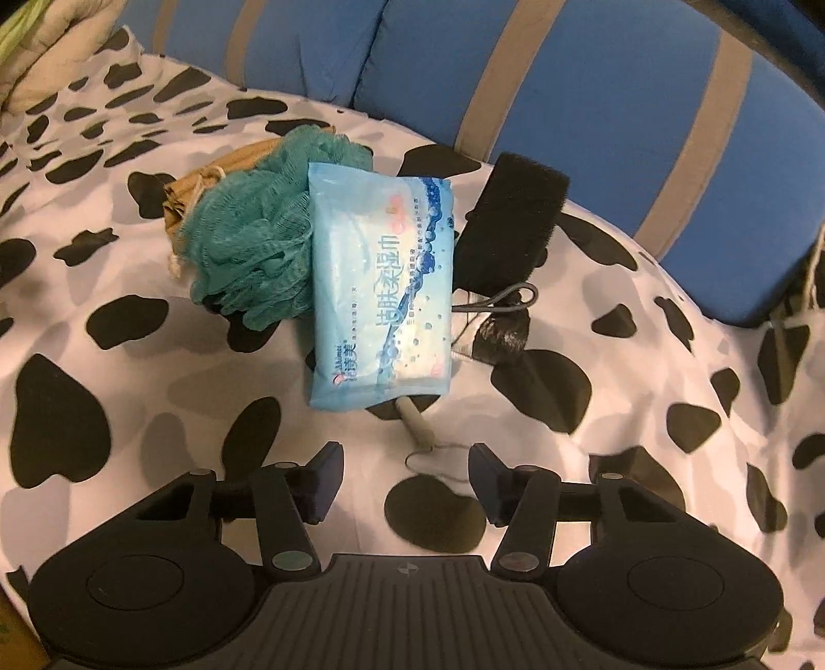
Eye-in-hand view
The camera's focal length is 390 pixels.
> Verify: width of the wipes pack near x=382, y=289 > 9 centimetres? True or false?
False.
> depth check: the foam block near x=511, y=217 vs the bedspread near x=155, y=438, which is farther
foam block
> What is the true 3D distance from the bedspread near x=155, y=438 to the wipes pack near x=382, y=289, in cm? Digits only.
14.2
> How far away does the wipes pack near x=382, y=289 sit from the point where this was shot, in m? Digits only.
0.185
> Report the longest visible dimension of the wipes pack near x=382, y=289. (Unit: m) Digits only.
0.119
